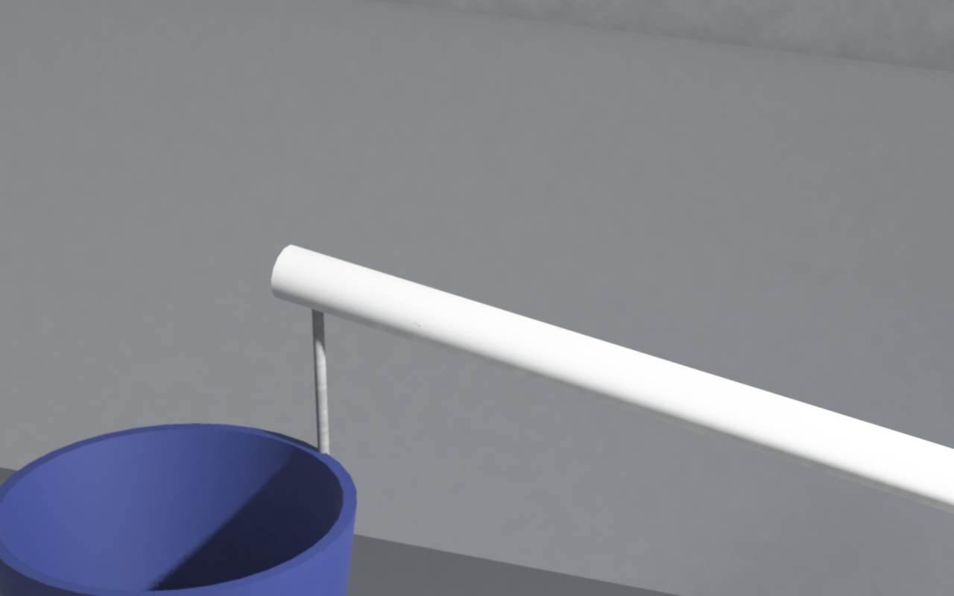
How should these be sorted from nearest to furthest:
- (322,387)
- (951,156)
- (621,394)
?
(621,394) < (322,387) < (951,156)

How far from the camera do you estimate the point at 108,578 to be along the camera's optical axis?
58.4cm

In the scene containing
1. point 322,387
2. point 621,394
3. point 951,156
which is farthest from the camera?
point 951,156

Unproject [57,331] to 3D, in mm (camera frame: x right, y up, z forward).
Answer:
(-525, -43, 3095)

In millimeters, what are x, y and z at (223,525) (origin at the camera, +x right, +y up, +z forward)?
(-60, -54, 587)

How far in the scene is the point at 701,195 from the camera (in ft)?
11.517

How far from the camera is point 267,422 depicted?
2.848 metres

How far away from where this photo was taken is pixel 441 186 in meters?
3.558

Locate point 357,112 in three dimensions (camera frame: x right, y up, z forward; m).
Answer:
(-0.188, 0.292, 3.872)

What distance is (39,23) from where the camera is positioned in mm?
4343

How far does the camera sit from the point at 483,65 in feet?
13.407

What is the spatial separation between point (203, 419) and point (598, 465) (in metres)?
0.469

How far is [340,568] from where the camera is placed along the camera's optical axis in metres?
0.539

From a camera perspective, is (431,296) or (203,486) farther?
(203,486)

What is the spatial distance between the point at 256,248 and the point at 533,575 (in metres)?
2.245

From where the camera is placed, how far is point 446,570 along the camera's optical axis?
3.736 ft

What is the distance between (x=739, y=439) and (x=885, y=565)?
2.053m

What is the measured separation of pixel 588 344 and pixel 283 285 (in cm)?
7.2

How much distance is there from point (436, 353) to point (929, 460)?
8.290 ft

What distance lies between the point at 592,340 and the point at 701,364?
2464 millimetres

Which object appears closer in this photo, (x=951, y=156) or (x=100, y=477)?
(x=100, y=477)

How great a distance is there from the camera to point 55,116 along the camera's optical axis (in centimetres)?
387.1
